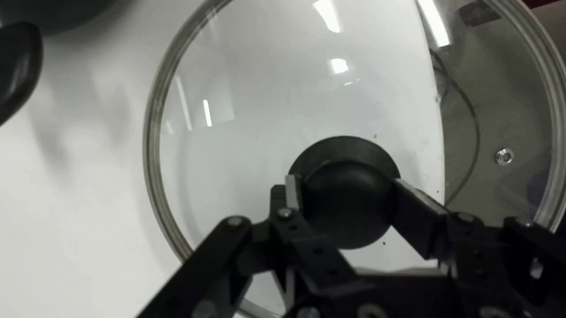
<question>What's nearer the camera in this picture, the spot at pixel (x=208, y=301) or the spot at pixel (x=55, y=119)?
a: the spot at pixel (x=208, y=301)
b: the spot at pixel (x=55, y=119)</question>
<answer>a</answer>
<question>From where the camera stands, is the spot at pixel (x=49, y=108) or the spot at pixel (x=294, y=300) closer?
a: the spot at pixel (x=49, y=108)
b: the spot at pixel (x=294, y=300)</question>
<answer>b</answer>
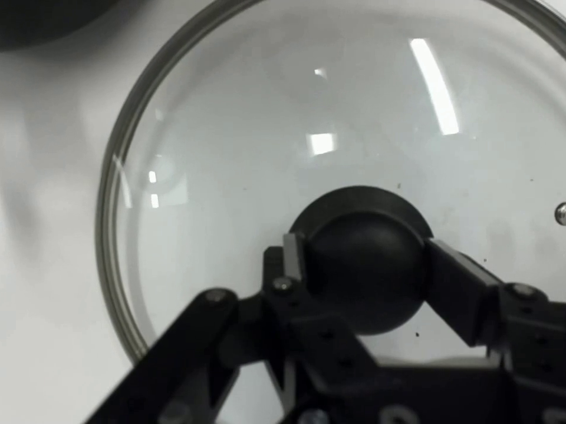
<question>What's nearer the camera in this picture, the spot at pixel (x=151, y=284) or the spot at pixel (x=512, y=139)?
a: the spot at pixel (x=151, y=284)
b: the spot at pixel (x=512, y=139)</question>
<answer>b</answer>
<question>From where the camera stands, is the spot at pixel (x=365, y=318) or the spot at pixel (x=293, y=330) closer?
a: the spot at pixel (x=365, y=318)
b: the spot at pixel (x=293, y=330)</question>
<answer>b</answer>
